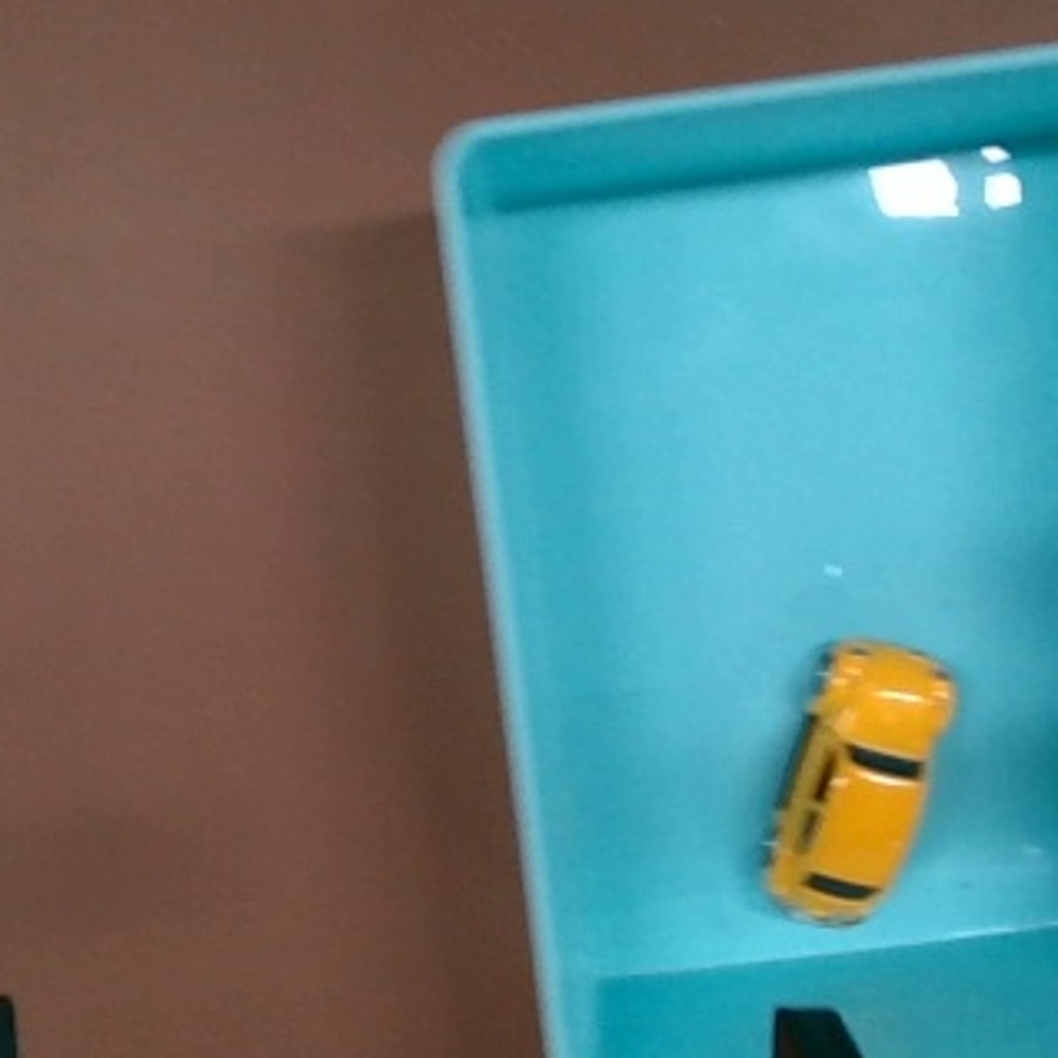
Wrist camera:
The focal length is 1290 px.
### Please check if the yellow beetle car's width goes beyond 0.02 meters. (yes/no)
Yes.

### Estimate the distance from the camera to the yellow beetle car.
0.461 meters.

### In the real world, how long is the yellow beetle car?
0.104 meters.

